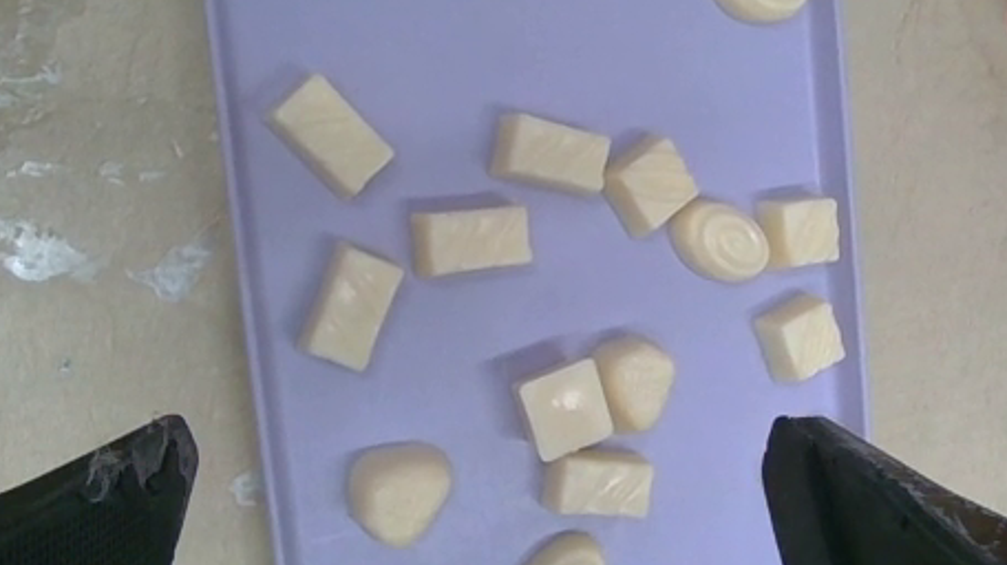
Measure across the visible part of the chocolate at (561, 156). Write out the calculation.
Actual size: about 3.7 cm
Endpoints: (495, 141), (607, 167)
Size in pixels = sqrt((607 - 495)^2 + (167 - 141)^2) = 115 px
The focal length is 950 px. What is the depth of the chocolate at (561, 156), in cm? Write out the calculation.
Distance = focal length * actual size / size in pixels = 950 * 3.7 / 115 = 30.6 cm
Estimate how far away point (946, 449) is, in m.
0.393
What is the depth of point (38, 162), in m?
0.259
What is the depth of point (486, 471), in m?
0.312
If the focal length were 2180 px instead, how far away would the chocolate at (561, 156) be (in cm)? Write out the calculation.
Distance = focal length * actual size / size in pixels = 2180 * 3.7 / 115 = 70.1 cm
